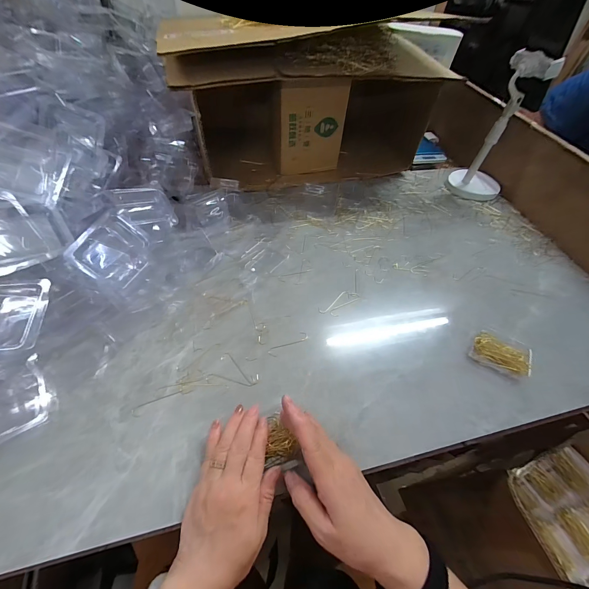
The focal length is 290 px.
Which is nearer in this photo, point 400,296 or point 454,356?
point 454,356

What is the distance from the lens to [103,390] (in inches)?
14.31

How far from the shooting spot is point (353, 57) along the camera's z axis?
501 millimetres

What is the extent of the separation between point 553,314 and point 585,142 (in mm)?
902

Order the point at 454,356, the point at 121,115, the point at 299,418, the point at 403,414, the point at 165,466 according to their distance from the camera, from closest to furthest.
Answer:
the point at 299,418 → the point at 165,466 → the point at 403,414 → the point at 454,356 → the point at 121,115

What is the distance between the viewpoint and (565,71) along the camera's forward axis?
1248mm

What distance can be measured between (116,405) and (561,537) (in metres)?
0.77

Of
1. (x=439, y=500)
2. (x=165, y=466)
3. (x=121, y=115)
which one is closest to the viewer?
(x=165, y=466)

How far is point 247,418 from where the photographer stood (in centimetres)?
32.2

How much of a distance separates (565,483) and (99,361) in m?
0.86

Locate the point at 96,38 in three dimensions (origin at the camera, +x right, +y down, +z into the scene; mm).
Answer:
(-361, -467, 520)

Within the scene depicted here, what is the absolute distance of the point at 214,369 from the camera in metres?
0.39

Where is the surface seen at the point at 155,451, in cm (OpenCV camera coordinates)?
(-15.9, 17.9, 32.7)

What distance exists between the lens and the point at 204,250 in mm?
504

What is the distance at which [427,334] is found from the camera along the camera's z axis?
441 mm

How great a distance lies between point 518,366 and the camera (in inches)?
15.84

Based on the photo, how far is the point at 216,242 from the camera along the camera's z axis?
1.678ft

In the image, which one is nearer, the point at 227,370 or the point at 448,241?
the point at 227,370

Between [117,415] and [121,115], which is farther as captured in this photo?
[121,115]

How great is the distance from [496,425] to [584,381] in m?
0.20

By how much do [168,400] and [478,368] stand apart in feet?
1.40

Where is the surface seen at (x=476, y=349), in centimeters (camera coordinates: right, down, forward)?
(26.8, 8.0, 41.9)

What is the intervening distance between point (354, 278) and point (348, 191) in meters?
0.28
